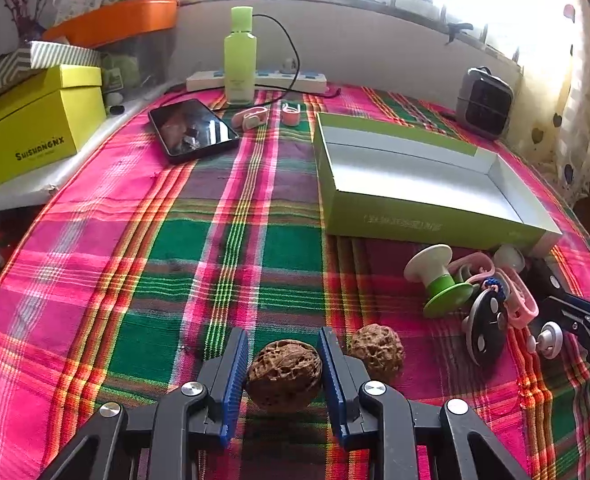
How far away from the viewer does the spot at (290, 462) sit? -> approximately 8.9 cm
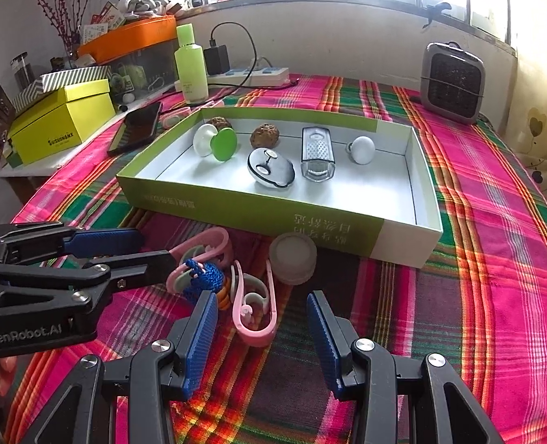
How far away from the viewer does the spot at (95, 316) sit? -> approximately 7.2 cm
